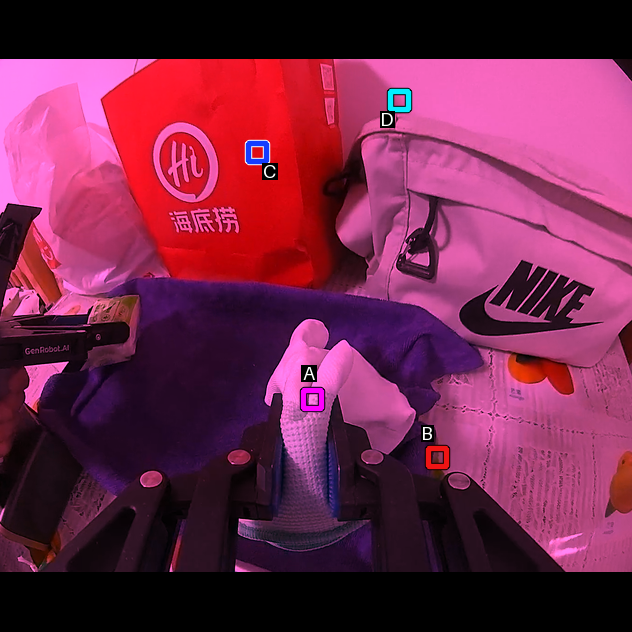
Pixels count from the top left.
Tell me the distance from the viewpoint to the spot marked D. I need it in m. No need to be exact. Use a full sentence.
The spot marked D lies at roughly 0.23 m from the camera.
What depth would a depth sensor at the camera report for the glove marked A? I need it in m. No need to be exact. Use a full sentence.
The glove marked A has a depth from the camera of 0.10 m.
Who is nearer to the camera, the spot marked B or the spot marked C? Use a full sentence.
Looking at the spot marked B and the spot marked C, the camera sits closer to the spot marked B.
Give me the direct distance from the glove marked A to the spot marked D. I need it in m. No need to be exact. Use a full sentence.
The glove marked A and the spot marked D sit about 0.31 m from each other.
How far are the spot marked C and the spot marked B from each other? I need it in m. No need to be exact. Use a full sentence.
The spot marked C and the spot marked B are 0.27 m apart.
